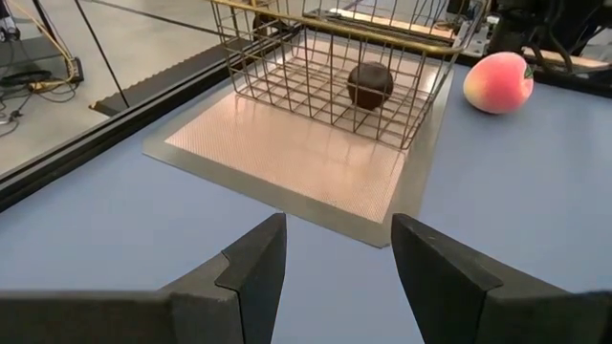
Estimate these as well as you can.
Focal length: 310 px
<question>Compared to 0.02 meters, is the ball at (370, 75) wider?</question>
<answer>yes</answer>
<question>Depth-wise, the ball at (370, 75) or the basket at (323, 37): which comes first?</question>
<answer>Going with the ball.</answer>
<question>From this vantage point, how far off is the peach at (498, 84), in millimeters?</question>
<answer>Close to 384 millimeters.</answer>
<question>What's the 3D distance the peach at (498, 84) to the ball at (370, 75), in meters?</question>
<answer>Best guess: 0.166 meters.</answer>
